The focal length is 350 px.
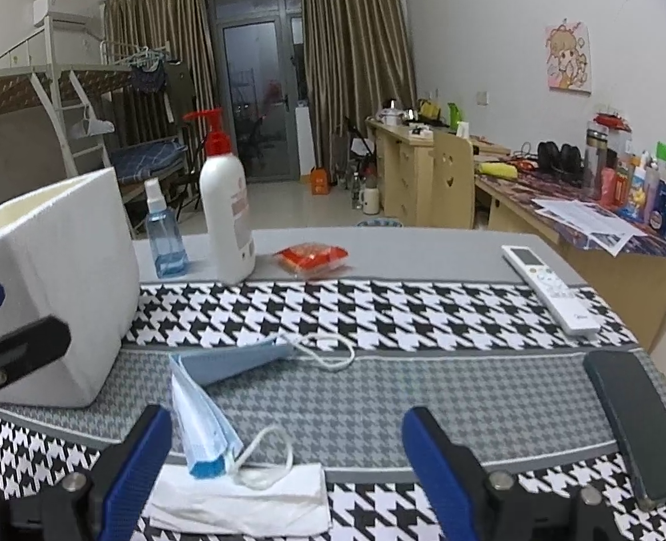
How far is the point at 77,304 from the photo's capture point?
0.224 metres

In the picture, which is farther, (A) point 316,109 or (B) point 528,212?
(A) point 316,109

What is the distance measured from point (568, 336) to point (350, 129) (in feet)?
10.077

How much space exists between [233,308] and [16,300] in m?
0.218

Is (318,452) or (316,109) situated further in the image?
(316,109)

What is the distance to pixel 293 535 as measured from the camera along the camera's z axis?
5.86 inches

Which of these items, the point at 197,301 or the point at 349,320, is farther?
the point at 197,301

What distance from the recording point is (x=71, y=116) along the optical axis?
5.121 ft

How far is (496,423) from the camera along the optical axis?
0.717 ft

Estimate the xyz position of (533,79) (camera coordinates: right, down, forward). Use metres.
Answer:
(0.992, -0.947, 1.310)

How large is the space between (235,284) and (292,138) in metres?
3.707

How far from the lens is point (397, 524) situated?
15.7cm

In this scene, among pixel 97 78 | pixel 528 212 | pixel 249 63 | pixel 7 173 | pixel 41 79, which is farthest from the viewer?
pixel 249 63

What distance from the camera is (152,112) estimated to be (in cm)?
333.3

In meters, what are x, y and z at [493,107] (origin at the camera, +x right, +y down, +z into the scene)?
(0.984, -0.998, 1.797)

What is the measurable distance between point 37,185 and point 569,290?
11.315 feet

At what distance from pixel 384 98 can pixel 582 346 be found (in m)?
3.742

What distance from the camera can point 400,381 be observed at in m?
0.259

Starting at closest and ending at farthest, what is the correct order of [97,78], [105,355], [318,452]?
1. [318,452]
2. [105,355]
3. [97,78]

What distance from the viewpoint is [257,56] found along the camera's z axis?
10.963ft

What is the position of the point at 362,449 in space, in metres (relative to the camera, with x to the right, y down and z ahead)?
(0.022, 0.114, 0.206)

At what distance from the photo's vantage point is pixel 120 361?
277 mm

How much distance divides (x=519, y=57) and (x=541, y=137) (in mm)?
463
